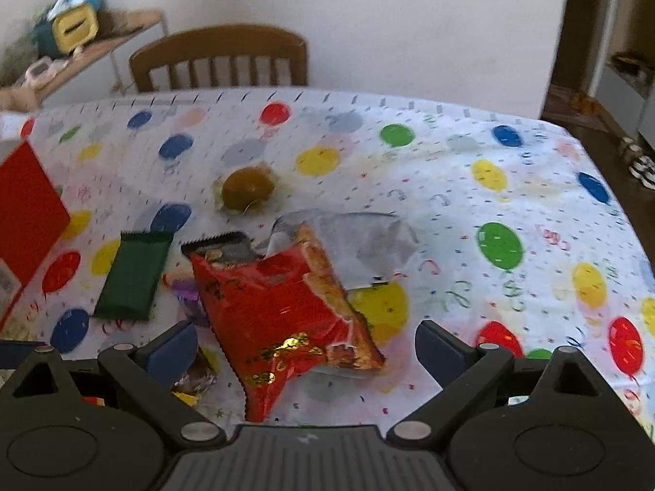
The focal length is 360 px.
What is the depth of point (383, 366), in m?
0.216
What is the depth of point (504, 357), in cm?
8.0
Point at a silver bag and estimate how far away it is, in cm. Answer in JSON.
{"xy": [359, 240], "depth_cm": 25.5}
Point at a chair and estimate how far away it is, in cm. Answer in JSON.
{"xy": [219, 56], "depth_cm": 74.7}
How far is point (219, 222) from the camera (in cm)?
31.3
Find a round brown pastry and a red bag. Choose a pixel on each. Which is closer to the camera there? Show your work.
Round brown pastry: pixel (246, 189), depth ≈ 30.8 cm
Red bag: pixel (282, 303), depth ≈ 18.4 cm
Comparison: 18.4 < 30.8
Closer: red bag
